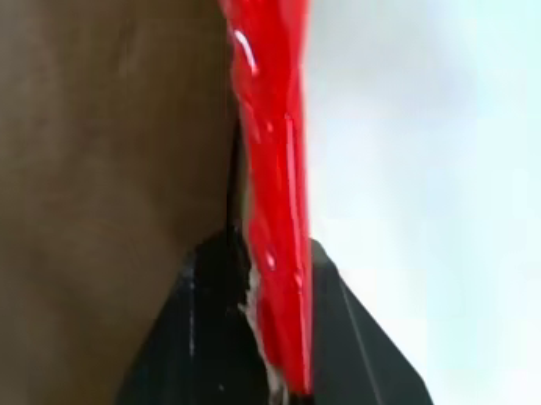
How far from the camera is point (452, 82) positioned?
0.17 m

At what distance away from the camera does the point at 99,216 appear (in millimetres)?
95

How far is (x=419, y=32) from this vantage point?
165 mm

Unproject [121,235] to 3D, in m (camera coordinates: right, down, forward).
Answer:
(-0.024, 0.005, 0.096)

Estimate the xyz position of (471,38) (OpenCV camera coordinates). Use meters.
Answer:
(0.051, -0.042, 0.162)

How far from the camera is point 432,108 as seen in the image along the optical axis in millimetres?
167

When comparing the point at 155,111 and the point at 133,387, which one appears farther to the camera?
the point at 155,111

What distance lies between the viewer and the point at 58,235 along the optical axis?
9.4cm

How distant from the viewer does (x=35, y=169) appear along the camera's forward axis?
92 mm

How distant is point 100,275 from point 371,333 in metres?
0.05

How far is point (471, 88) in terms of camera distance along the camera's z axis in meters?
0.16

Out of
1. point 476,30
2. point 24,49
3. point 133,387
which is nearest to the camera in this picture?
point 133,387

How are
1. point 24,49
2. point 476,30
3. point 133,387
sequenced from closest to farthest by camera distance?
point 133,387 → point 24,49 → point 476,30

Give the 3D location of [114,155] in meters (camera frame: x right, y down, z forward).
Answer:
(-0.024, -0.007, 0.095)

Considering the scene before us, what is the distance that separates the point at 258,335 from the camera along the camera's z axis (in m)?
0.07

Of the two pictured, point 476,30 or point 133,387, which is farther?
point 476,30

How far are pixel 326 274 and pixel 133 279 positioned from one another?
0.113 feet

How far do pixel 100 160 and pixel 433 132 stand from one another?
4.01 inches

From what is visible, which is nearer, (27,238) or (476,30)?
(27,238)

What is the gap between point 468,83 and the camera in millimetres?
164

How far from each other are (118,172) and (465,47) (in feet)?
0.35
